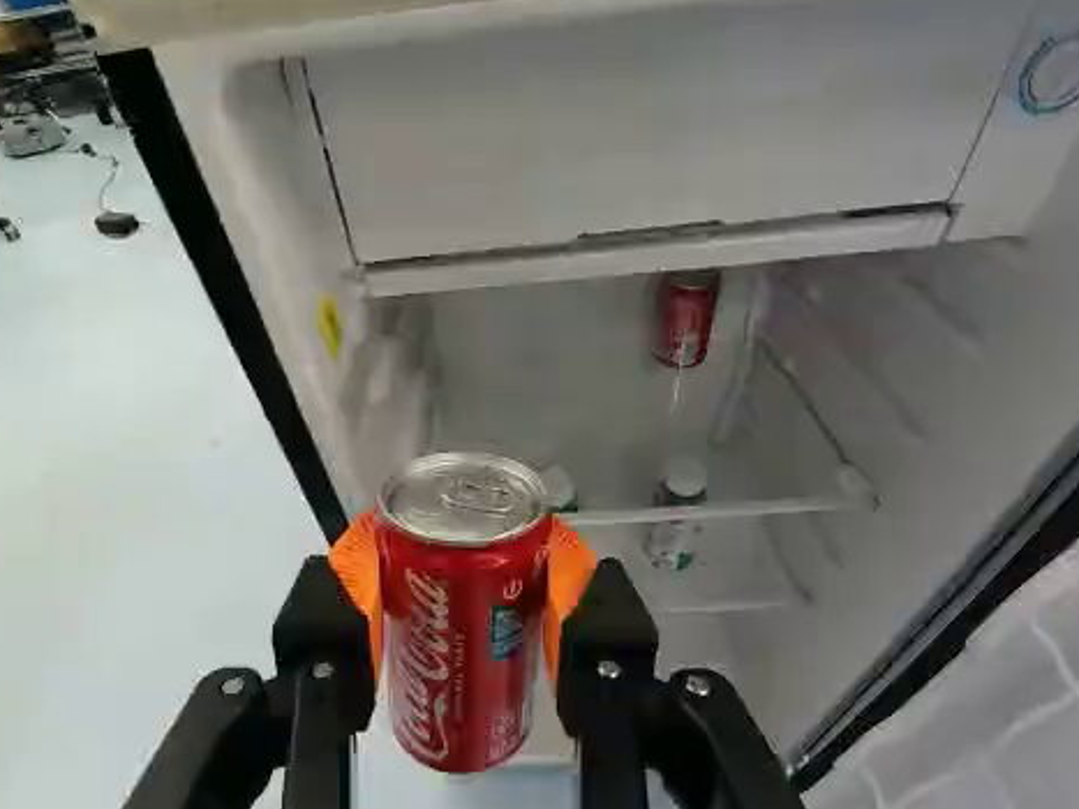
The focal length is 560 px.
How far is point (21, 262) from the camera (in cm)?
213.2
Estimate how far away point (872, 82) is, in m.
0.26
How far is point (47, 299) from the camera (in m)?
1.86
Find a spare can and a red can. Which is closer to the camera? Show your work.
Spare can: at (689, 317), depth ~ 57.8 cm
Red can: at (465, 618), depth ~ 15.3 cm
Depths: 15.3 < 57.8
Answer: red can
